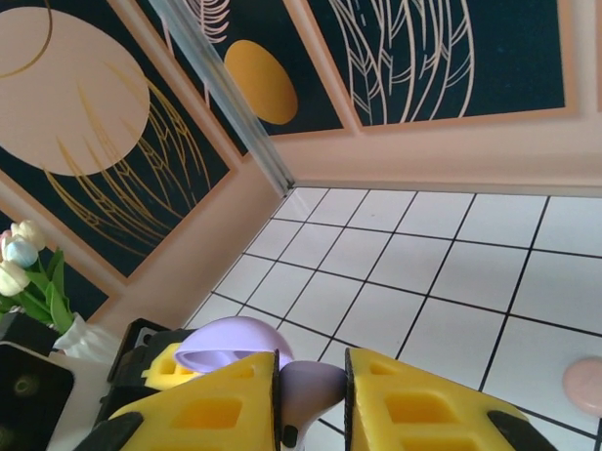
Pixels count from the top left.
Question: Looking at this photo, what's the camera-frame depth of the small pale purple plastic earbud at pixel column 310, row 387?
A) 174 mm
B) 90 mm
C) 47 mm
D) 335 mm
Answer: B) 90 mm

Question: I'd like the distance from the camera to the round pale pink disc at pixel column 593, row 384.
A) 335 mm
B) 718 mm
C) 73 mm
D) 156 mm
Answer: A) 335 mm

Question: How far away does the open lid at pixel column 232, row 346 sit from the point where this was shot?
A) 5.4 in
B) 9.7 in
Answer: A) 5.4 in

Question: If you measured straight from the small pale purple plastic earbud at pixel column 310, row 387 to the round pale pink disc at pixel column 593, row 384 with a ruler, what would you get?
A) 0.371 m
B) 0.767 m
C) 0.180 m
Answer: A) 0.371 m

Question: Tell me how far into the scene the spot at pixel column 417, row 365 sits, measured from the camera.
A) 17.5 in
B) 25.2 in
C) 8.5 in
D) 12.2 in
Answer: A) 17.5 in

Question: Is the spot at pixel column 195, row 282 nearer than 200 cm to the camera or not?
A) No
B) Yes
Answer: B) Yes

